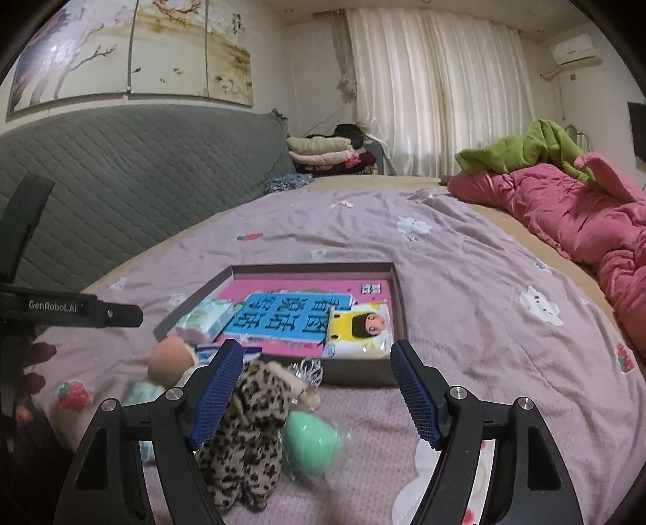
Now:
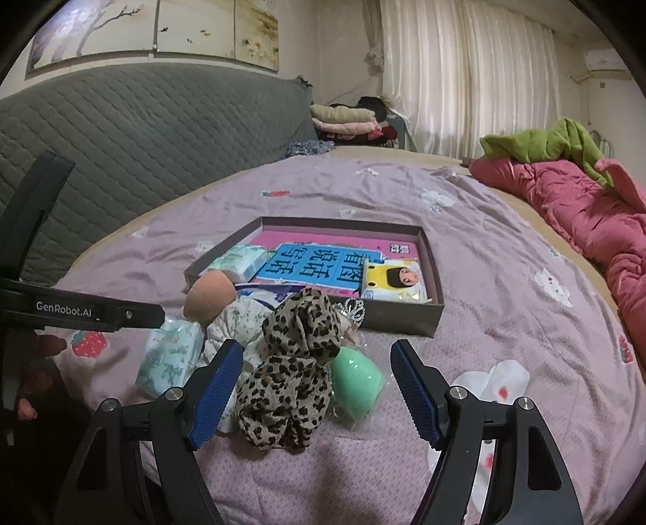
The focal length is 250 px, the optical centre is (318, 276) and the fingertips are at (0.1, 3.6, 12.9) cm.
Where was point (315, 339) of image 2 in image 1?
[255, 414]
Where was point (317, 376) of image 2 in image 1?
[268, 444]
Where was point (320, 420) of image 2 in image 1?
[274, 484]
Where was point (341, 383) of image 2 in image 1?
[294, 448]
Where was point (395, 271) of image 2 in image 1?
[361, 319]
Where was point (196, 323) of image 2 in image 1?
[160, 386]
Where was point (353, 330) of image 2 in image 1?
[310, 392]
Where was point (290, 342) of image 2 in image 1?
[232, 417]
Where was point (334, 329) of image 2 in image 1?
[278, 401]
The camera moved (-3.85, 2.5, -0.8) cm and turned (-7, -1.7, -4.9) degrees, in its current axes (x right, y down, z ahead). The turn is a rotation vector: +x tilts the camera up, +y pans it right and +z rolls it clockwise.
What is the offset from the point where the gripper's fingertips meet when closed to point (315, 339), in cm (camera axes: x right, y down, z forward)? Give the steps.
In image 1: (255, 414)
Lens distortion: too large to triangulate
Depth ≈ 15.0 cm
Right of the camera = (x − centre x) × depth ÷ focal length = (315 − 318) × 15.0 ÷ 250 = -0.2 cm
Down from the camera = (y − centre y) × depth ÷ focal length = (339 − 276) × 15.0 ÷ 250 = 3.8 cm
From the fingertips = (right, down, depth) − fingertips = (-0.2, 3.8, 15.0) − (0.1, 3.6, 12.9) = (-0.3, 0.2, 2.1) cm
Would the fingertips close on that exact spot? no
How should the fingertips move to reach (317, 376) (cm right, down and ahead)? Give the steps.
In image 1: (268, 444)
Lens distortion: too large to triangulate
Depth ≈ 16.1 cm
Right of the camera ≈ -0.1 cm
Down from the camera ≈ 6.8 cm
From the fingertips = (right, down, depth) − fingertips = (-0.1, 6.8, 16.1) − (0.1, 3.6, 12.9) = (-0.2, 3.2, 3.2) cm
Would the fingertips close on that exact spot? no
